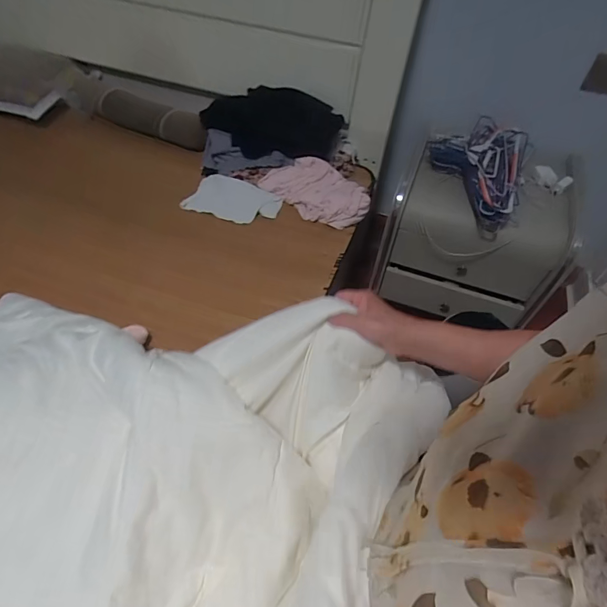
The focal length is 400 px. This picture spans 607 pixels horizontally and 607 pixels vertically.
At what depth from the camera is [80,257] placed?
3.001ft

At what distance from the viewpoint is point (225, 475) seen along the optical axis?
0.538m

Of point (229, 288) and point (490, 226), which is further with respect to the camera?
point (490, 226)

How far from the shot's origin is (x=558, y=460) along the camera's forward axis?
10.16 inches

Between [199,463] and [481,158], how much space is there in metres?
1.019

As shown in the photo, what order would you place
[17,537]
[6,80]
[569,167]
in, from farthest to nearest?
[6,80], [569,167], [17,537]

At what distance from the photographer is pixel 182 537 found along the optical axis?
509mm

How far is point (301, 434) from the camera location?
0.556m

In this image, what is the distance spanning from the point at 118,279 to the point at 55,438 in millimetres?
437

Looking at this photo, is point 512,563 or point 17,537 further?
point 17,537

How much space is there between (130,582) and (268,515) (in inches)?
7.04

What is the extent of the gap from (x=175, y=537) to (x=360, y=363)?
32.9cm

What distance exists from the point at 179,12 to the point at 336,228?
84.4cm

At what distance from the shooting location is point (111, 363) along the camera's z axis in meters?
0.577

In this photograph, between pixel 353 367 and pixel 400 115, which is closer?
pixel 353 367

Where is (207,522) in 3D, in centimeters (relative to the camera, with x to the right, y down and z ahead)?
(-12.5, 28.6, 52.1)

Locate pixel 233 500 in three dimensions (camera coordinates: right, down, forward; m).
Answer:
(-0.093, 0.264, 0.534)

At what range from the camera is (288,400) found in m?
0.558

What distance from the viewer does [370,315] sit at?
51.6 centimetres

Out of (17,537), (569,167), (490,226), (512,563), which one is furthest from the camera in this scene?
(569,167)

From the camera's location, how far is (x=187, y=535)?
51.1 centimetres

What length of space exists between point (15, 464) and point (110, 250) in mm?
547

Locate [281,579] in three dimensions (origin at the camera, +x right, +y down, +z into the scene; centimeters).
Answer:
(-2.8, 35.3, 50.8)
